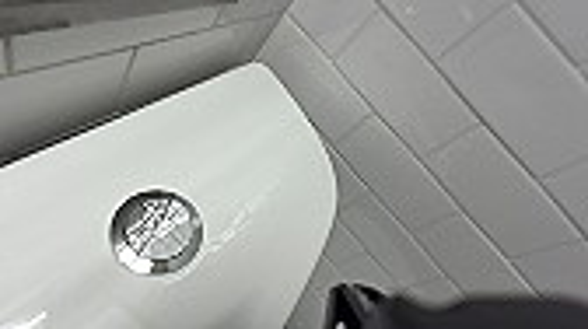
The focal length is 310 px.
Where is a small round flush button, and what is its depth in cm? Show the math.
Location: (155, 232)
Edges: (157, 190), (157, 274)
Apparent size = 274 - 190 = 84 px
Actual size: about 5.8 cm
Depth = focal length * actual size / apparent size = 310 * 5.8 / 84 = 21.4 cm
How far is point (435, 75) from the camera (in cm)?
31.4
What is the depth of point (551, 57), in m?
0.262
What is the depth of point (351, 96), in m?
0.372
